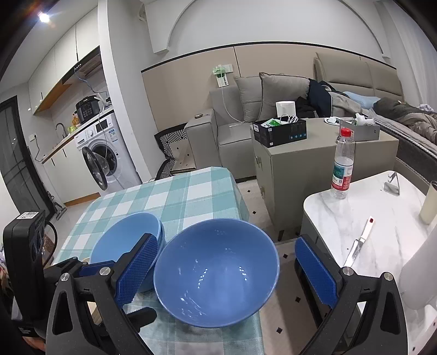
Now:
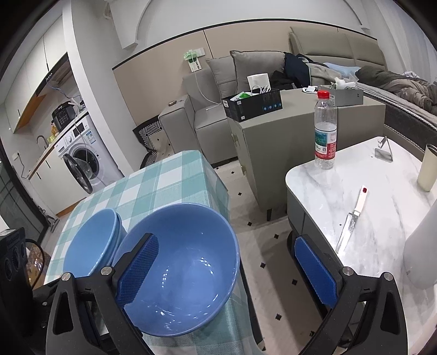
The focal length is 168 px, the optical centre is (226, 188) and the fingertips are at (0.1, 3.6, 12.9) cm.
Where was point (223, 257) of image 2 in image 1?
[262, 268]
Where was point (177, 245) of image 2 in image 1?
[215, 253]
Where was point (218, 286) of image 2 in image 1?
[253, 292]
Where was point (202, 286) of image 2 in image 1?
[236, 290]
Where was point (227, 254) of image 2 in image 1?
[266, 266]
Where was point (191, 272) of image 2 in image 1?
[225, 278]
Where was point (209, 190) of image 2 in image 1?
[237, 207]
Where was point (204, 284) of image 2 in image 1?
[238, 289]
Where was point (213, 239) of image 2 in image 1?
[253, 252]
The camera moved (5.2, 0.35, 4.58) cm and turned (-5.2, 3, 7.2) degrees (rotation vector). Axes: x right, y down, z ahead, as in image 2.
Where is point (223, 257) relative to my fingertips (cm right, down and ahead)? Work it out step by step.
Match in image 1: (262, 268)
Lens distortion: too large to triangulate
Depth by eye ~ 18.5 cm
Right of the camera ~ -0.3 cm
Down from the camera ~ 8.1 cm
From the fingertips = (right, down, depth) - fingertips = (-0.3, 8.1, 18.5) - (0.1, 3.6, 12.9) = (-0.4, 4.5, 5.6) cm
Between the fingers? no
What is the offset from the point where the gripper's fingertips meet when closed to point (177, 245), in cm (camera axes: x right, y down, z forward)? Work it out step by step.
Match in image 1: (215, 253)
Lens distortion: too large to triangulate
Depth by eye ~ 23.2 cm
Right of the camera ~ -7.3 cm
Down from the camera ~ 8.3 cm
From the fingertips = (right, down, depth) - fingertips = (-7.3, 8.3, 23.2) - (0.1, 3.6, 12.9) = (-7.4, 4.7, 10.3) cm
Between the fingers? no
